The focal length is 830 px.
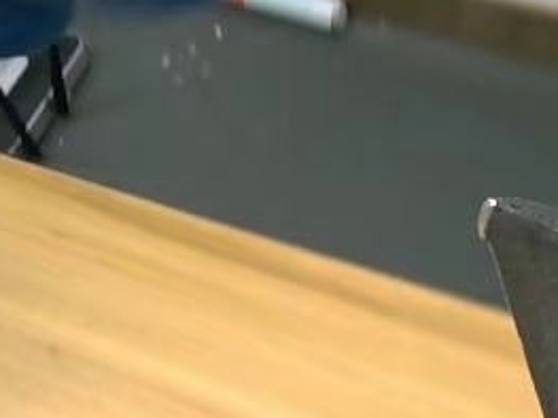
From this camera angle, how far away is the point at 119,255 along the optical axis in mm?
334

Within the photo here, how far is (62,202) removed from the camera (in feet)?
1.140

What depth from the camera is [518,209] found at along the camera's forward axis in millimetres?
106

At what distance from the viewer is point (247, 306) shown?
32.3 centimetres

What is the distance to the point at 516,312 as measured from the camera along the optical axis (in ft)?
0.348

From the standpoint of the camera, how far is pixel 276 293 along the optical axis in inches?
12.82

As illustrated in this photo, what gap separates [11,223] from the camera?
342 mm

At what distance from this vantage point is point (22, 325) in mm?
318
